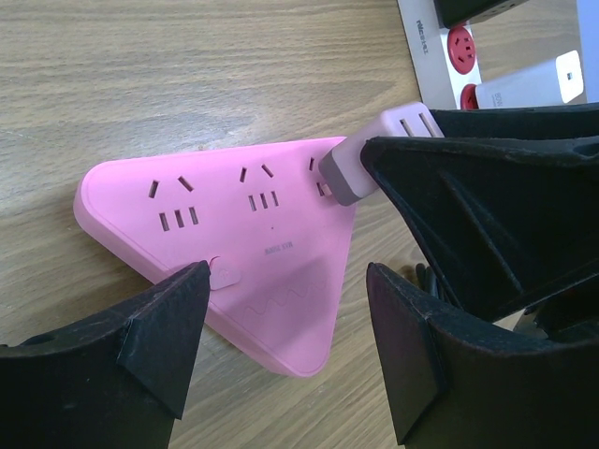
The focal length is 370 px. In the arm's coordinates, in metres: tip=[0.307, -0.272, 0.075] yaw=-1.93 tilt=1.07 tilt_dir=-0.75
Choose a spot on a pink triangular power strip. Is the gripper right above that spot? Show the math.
Pink triangular power strip: pixel (253, 210)
Going straight down, the gripper lands at: (259, 267)
Gap right in the picture ≈ -0.003 m
Gap up in the picture ≈ 0.027 m
Picture right, in the arm's axes = (cos(yaw), sin(yaw)) = (cos(-1.93), sin(-1.93)) = (-0.352, -0.936)
Picture up, in the arm's axes = (-sin(yaw), cos(yaw)) = (0.936, -0.352)
Move = gap right × picture right + gap up × picture up = -0.003 × (-0.352, -0.936) + 0.027 × (0.936, -0.352) = (0.026, -0.007) m
Goal = tip + move = (0.307, -0.272) + (0.026, -0.007) = (0.333, -0.279) m
Distance to move = √(0.026² + (-0.007)²) = 0.027 m
Lined up (within 0.02 m)? 0.027 ≥ 0.02, so no
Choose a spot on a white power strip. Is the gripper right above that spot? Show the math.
White power strip: pixel (442, 84)
Going straight down, the gripper lands at: (259, 267)
Gap right in the picture ≈ 0.168 m
Gap up in the picture ≈ 0.137 m
Picture right, in the arm's axes = (cos(yaw), sin(yaw)) = (cos(-1.93), sin(-1.93)) = (-0.352, -0.936)
Picture up, in the arm's axes = (-sin(yaw), cos(yaw)) = (0.936, -0.352)
Move = gap right × picture right + gap up × picture up = 0.168 × (-0.352, -0.936) + 0.137 × (0.936, -0.352) = (0.069, -0.205) m
Goal = tip + move = (0.307, -0.272) + (0.069, -0.205) = (0.376, -0.477) m
Distance to move = √(0.069² + (-0.205)²) = 0.216 m
Lined up (within 0.02 m)? 0.216 ≥ 0.02, so no
